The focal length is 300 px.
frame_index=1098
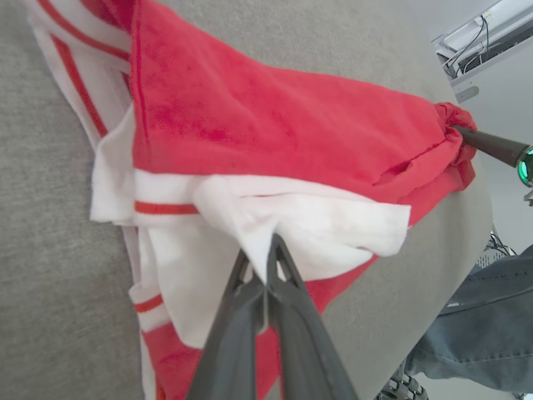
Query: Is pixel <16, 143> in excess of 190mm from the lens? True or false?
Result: false
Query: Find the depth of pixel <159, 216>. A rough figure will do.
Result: about 112mm
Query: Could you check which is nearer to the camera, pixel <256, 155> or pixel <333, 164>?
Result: pixel <256, 155>
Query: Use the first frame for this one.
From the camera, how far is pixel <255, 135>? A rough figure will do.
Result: about 155mm
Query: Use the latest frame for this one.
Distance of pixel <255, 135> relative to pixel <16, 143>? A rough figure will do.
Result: about 98mm
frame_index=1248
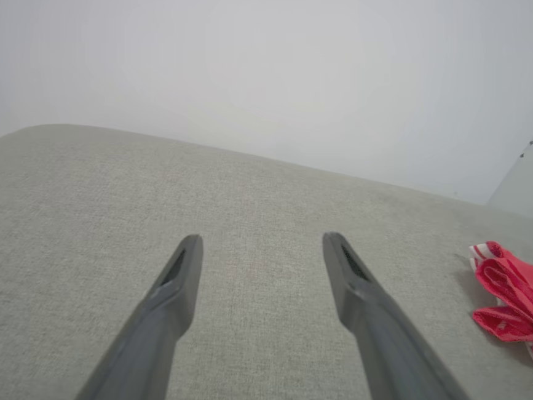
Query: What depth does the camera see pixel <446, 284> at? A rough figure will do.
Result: about 313mm
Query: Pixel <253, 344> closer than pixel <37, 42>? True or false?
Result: true
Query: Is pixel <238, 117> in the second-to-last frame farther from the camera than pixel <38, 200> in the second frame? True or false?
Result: false
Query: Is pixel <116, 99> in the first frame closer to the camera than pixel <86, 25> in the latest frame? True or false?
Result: true
